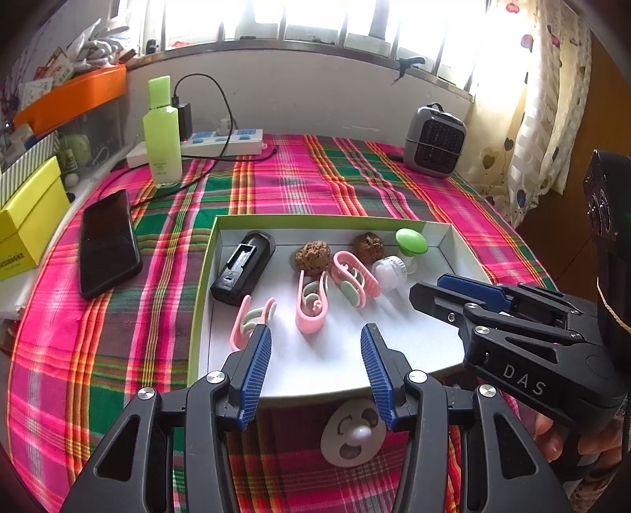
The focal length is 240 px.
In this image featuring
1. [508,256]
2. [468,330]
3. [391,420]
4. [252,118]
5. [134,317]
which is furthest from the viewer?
[252,118]

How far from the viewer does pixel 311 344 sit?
0.541 feet

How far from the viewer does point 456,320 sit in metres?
0.115

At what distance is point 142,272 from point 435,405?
0.235 meters

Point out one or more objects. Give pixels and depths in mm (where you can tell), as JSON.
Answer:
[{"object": "white round disc", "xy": [351, 432], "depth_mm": 108}, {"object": "green bottle", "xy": [162, 134], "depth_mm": 225}, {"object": "black phone", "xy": [107, 241], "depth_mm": 185}, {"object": "yellow box", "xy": [28, 221]}, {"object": "white tray", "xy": [207, 280], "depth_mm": 159}, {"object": "grey heater", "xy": [434, 144], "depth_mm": 370}]

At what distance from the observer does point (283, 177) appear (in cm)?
30.5

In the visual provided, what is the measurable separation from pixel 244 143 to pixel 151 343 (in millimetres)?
328

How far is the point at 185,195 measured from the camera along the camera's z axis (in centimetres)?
26.9

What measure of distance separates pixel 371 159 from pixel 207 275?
38.2cm

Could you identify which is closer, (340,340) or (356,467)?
(356,467)

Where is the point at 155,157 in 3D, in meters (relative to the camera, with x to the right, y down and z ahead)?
(-0.207, -0.143, 0.240)

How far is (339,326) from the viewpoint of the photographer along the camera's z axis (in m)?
0.177

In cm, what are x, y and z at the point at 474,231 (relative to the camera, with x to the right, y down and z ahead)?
(24.0, -5.6, 30.7)

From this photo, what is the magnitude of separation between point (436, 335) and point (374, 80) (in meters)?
0.589

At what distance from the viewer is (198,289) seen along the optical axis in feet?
0.458

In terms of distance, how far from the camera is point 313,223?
0.212 m

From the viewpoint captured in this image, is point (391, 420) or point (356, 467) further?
point (356, 467)

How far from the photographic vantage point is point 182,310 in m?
0.166
